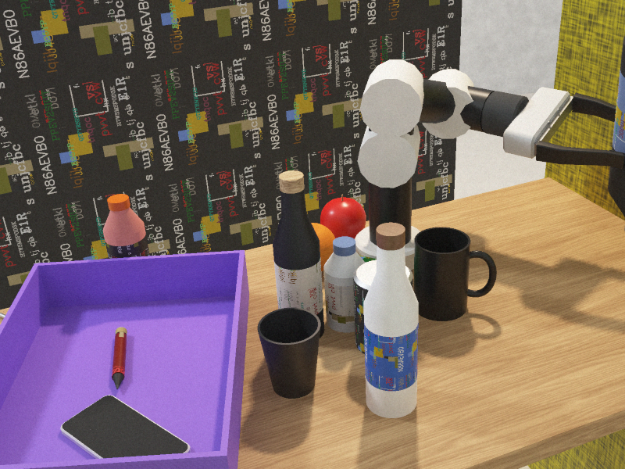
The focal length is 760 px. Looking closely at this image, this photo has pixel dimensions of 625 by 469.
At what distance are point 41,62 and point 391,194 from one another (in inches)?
26.63

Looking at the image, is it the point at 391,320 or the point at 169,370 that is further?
the point at 169,370

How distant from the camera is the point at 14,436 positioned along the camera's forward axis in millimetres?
873

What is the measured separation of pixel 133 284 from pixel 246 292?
168 mm

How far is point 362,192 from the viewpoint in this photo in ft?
5.58

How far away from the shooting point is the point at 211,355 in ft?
3.24

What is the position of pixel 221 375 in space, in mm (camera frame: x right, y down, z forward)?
(-114, 177, 950)

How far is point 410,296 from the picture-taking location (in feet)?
2.66

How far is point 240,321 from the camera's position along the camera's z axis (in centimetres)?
95.0

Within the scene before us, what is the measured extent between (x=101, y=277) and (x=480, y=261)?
1.856 ft

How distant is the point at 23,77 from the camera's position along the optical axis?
1.32 m

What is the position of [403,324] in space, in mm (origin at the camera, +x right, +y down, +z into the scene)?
(97, 96, 810)

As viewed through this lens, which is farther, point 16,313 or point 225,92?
point 225,92

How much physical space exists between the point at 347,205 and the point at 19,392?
55.3 cm

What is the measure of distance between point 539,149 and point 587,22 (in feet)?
1.05

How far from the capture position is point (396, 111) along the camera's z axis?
3.365 feet

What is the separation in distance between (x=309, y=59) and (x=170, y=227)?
443 mm

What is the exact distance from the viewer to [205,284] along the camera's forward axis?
1.10m

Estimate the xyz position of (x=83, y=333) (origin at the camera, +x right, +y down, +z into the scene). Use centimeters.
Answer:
(-31.6, 13.7, 104.7)

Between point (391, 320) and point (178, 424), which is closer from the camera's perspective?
point (391, 320)

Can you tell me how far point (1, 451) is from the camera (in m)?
0.85

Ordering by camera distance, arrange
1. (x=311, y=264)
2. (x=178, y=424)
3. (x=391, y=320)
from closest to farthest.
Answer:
(x=391, y=320), (x=178, y=424), (x=311, y=264)

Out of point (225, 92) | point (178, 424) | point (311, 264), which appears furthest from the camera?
point (225, 92)
